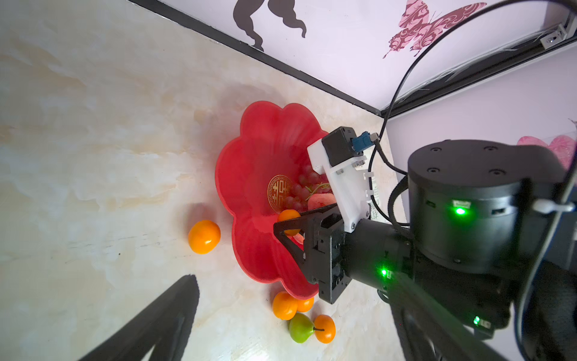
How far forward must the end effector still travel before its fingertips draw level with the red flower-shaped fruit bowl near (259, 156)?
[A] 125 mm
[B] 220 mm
[B] 220 mm
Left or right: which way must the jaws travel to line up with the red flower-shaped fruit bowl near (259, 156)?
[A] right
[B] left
[B] left
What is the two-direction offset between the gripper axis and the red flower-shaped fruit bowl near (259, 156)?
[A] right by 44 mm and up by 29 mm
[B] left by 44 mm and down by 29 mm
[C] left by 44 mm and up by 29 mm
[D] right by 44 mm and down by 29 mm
[B] left by 44 mm and down by 29 mm
